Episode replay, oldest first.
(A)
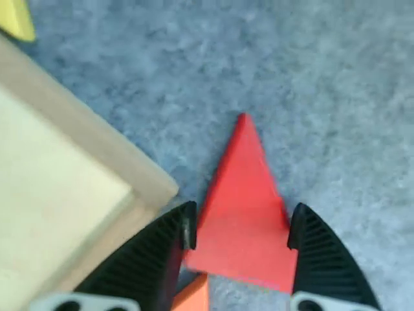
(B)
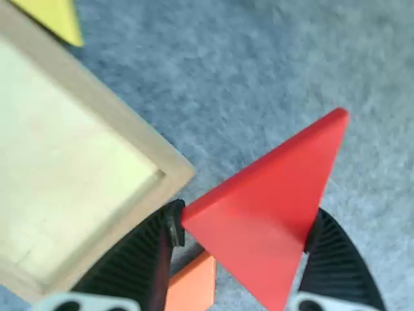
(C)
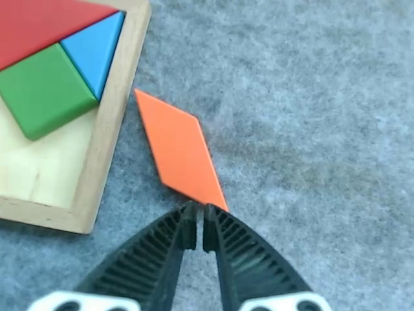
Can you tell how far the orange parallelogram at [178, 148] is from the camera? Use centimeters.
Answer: 13.6 centimetres
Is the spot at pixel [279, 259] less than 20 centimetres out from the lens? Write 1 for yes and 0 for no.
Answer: 1
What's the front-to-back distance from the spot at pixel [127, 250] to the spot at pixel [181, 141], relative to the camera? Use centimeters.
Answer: 4.4 centimetres
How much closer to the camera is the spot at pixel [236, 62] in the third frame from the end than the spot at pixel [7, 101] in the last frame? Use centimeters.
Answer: 2.8 centimetres
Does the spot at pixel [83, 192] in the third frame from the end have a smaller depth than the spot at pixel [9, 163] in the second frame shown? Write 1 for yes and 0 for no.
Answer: 1
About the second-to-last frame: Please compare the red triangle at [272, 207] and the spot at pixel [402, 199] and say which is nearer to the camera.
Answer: the red triangle at [272, 207]
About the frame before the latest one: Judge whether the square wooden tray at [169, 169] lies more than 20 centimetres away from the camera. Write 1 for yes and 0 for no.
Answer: 0
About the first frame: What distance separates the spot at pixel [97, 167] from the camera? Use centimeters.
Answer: 11.7 centimetres
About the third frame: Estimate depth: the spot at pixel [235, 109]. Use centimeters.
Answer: 15.3 centimetres
